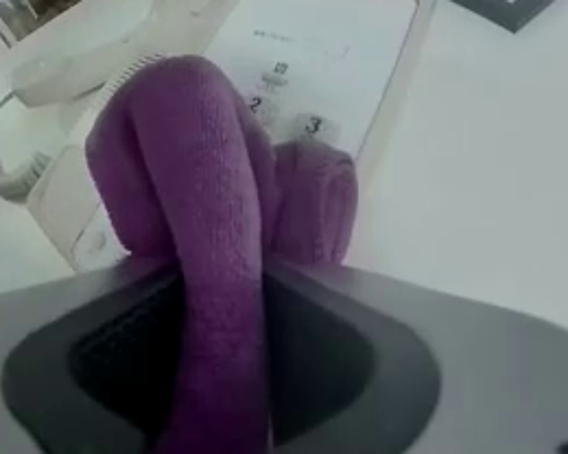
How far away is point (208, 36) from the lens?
15.7 centimetres

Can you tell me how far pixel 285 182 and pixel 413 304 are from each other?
5.6 cm

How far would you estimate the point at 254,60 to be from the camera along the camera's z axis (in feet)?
0.472

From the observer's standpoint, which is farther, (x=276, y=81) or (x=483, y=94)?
(x=483, y=94)

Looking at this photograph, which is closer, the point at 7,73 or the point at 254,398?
the point at 254,398

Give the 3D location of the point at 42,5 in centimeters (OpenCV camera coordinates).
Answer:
(-221.8, -185.5, 203.0)

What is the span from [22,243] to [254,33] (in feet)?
0.632

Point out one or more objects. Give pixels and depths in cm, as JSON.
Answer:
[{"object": "handset", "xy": [46, 81], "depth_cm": 19.0}]

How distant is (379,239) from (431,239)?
2.5 cm

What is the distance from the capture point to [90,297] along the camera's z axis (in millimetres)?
75

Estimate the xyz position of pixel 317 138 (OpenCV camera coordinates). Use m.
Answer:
(0.014, -0.034, 0.128)

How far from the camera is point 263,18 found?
0.488 feet

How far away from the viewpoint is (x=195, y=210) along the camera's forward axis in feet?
0.300

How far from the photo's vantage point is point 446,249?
15.8cm

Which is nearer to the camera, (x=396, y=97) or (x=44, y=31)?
(x=396, y=97)

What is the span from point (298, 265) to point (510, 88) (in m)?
0.185

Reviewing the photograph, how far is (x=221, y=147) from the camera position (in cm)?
9.0

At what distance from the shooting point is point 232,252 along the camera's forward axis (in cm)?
9.6
